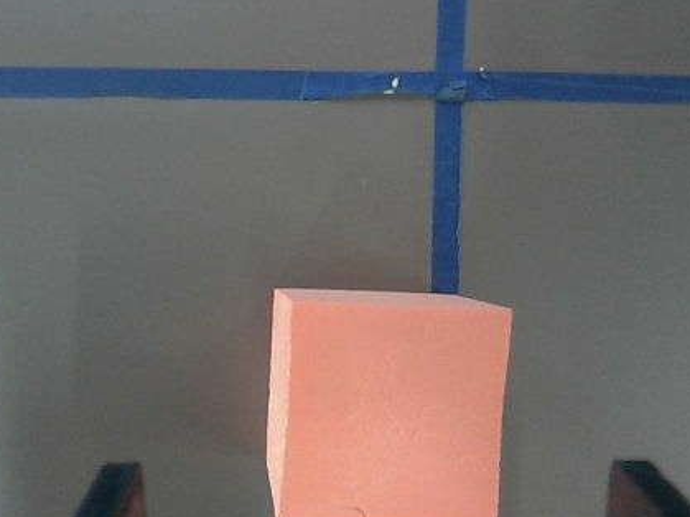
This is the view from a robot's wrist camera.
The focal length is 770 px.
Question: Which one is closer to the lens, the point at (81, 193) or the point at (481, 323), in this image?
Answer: the point at (481, 323)

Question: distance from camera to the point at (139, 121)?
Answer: 10.0 inches

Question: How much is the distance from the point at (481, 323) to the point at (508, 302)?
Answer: 2.6 inches

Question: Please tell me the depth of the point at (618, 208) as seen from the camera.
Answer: 10.9 inches

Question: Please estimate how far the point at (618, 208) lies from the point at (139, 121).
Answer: 6.6 inches

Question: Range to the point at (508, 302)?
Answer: 10.7 inches

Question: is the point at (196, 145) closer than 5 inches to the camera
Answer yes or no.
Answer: no

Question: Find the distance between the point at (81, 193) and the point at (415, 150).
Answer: 4.4 inches

